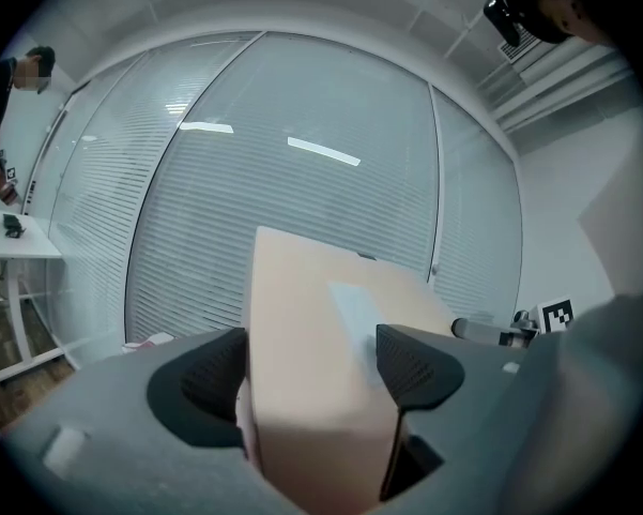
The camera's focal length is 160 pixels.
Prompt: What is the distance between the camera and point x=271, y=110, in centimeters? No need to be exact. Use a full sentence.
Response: The camera sees point x=271, y=110 at a depth of 46 cm.

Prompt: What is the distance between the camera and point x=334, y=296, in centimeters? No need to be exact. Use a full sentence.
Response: The camera sees point x=334, y=296 at a depth of 11 cm.

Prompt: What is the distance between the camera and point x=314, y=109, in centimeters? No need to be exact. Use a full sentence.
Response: The camera sees point x=314, y=109 at a depth of 49 cm.

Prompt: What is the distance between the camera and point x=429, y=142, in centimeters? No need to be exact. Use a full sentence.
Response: The camera sees point x=429, y=142 at a depth of 58 cm.

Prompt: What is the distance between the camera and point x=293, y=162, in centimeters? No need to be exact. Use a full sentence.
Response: The camera sees point x=293, y=162 at a depth of 48 cm.

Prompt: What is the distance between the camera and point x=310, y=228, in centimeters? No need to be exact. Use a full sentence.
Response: The camera sees point x=310, y=228 at a depth of 49 cm.

